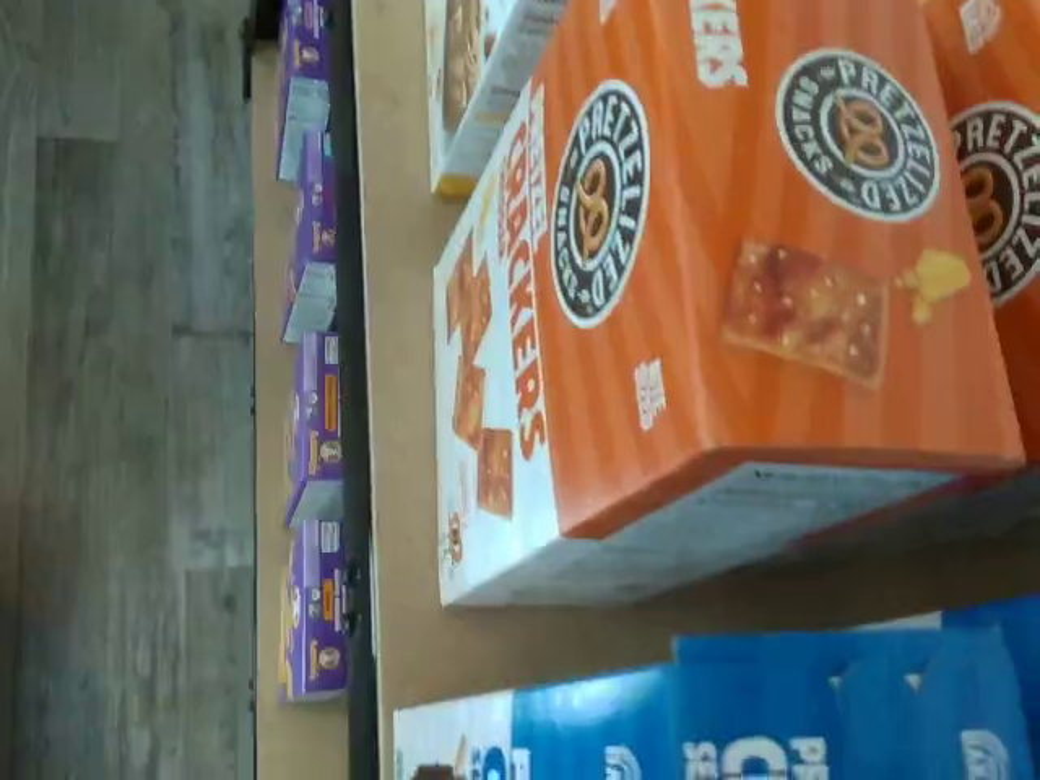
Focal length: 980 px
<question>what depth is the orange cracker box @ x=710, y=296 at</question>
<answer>18.4 cm</answer>
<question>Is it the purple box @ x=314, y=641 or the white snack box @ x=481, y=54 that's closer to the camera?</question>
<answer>the white snack box</answer>
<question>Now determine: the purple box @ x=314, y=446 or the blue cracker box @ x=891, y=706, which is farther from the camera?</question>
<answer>the purple box</answer>
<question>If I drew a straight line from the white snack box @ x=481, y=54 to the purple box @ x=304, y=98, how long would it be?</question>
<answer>67.9 cm</answer>
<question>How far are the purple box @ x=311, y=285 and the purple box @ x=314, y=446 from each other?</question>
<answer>18.1 cm</answer>
